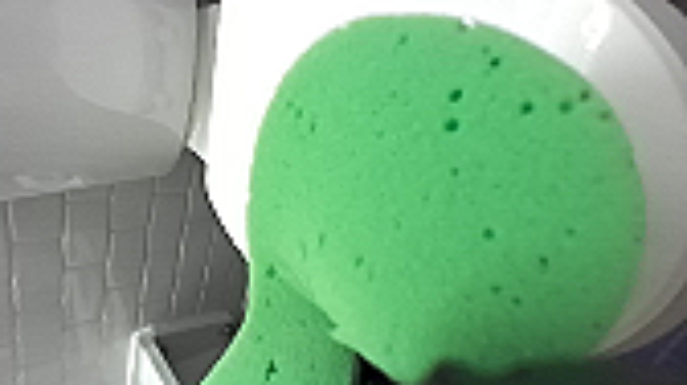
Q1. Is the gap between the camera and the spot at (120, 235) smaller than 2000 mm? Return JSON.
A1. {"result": true}

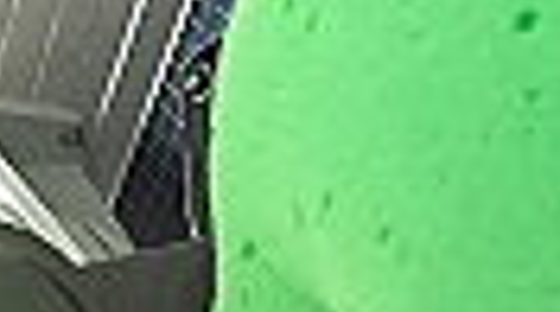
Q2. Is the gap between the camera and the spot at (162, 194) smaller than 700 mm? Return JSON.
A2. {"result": false}

